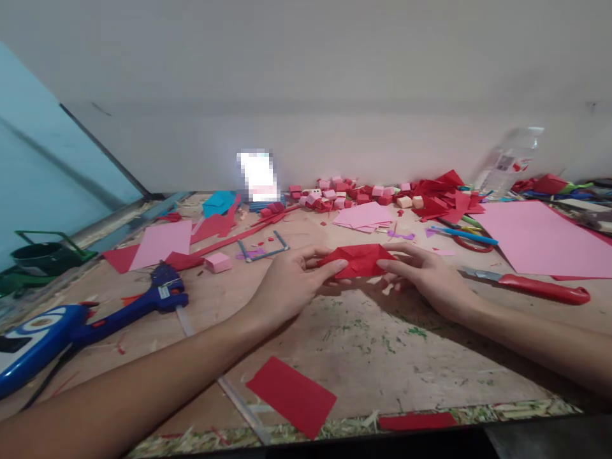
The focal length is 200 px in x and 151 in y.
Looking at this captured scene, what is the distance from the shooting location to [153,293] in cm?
31.5

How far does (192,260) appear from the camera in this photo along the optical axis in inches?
15.05

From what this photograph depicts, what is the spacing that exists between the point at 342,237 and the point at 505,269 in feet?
0.962

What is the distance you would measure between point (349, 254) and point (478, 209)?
42.4 cm

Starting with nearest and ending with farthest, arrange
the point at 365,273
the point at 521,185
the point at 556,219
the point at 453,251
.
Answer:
the point at 365,273 < the point at 453,251 < the point at 556,219 < the point at 521,185

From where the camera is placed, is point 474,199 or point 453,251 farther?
point 474,199

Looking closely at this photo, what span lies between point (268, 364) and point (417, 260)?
234mm

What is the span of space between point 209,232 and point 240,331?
0.334m

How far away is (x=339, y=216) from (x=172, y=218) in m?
0.386

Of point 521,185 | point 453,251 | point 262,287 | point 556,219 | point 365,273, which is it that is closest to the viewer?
point 262,287

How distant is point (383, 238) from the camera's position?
0.386m

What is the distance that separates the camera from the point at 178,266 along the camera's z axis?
0.372 m

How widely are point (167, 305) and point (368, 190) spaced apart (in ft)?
1.608

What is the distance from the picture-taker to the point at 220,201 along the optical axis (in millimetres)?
579

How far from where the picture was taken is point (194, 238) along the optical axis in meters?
0.464

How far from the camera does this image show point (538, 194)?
0.468m

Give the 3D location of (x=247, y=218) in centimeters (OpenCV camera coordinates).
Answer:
(-13.4, -3.5, 51.3)

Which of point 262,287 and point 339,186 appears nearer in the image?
point 262,287

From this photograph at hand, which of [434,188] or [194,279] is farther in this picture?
[434,188]

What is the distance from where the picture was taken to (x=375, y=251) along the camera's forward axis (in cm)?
26.1

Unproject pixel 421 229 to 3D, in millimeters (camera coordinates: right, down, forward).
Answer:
(249, 0, 397)

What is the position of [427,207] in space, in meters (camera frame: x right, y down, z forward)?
(0.300, -0.072, 0.450)

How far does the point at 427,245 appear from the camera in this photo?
353mm
